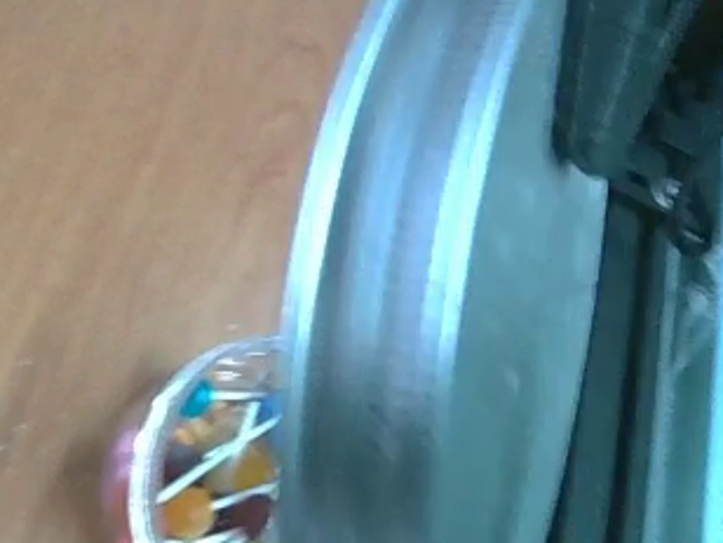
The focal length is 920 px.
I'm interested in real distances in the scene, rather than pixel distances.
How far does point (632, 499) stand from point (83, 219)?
0.800 feet

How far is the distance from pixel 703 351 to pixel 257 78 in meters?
0.236

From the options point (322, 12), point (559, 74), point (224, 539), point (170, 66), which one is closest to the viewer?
point (559, 74)

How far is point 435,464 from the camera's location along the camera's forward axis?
2.96 inches

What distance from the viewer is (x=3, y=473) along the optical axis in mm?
274

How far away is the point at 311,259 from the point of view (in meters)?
0.075

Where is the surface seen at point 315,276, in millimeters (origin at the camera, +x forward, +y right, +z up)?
(75, -4, 0)

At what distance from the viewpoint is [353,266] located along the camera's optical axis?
2.93 inches

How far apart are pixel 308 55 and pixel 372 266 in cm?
29.7

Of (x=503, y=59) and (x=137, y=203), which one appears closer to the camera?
(x=503, y=59)

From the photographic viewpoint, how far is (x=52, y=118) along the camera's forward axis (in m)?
0.303

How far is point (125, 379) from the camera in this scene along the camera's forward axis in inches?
11.68

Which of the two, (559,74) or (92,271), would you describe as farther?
(92,271)

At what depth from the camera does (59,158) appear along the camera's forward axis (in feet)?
0.989

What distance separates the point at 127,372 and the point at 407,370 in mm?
238

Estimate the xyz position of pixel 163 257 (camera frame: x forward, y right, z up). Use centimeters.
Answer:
(31.1, -6.7, 0.5)

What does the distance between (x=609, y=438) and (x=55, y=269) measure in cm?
23.0

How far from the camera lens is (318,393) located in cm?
7.7

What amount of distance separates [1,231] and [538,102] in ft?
0.782

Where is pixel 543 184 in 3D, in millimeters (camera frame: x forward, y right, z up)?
(93, 18, 9)

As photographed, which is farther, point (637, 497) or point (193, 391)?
point (637, 497)

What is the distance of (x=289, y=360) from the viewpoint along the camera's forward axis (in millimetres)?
77

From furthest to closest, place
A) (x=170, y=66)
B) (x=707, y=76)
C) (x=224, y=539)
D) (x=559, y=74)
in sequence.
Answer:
(x=707, y=76) → (x=170, y=66) → (x=224, y=539) → (x=559, y=74)
